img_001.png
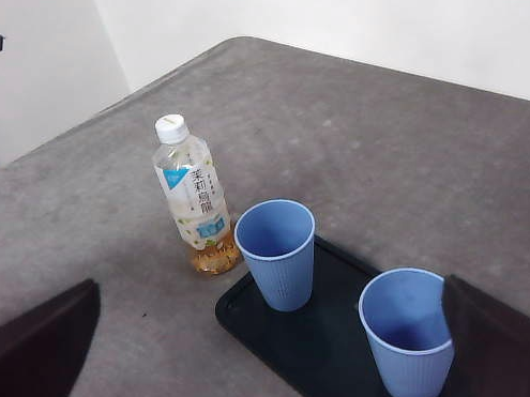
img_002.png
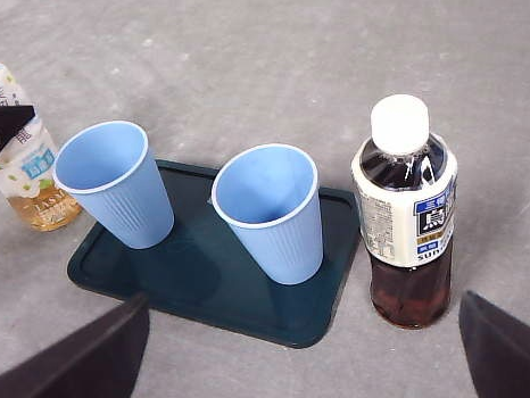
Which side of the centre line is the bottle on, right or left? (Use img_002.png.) right
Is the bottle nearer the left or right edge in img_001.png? left
